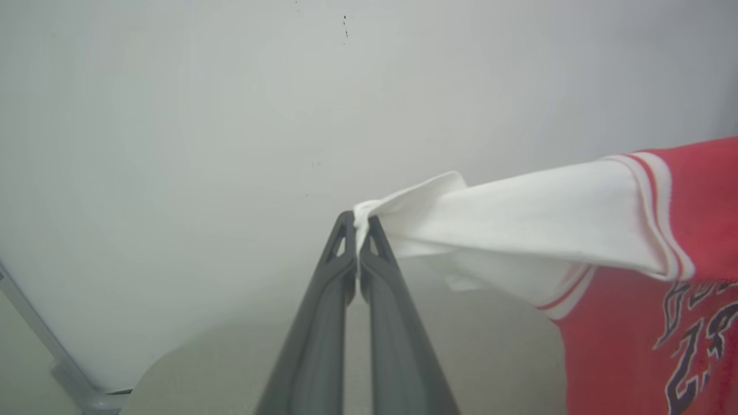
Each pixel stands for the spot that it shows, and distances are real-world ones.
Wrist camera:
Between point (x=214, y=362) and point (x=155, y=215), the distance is 331 millimetres.
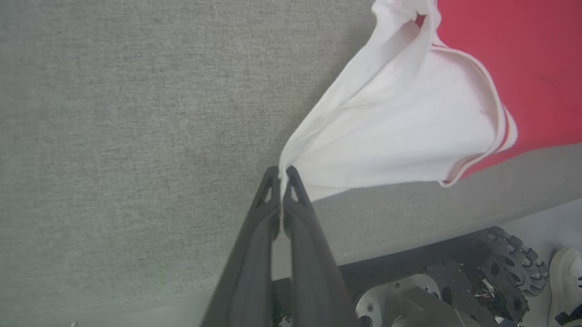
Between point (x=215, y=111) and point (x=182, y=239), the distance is 83 millimetres.
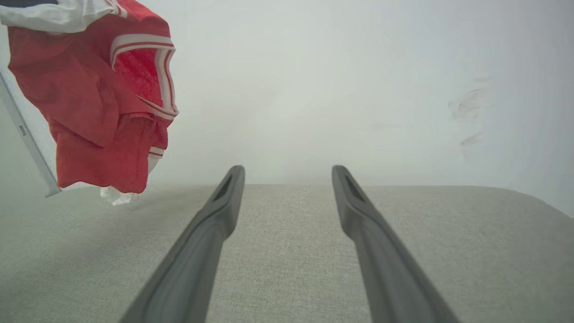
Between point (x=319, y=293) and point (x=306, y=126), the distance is 432 millimetres.
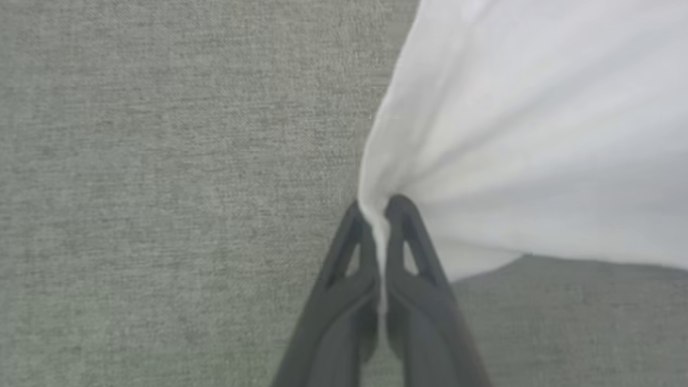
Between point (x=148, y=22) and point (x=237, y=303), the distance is 94 millimetres.
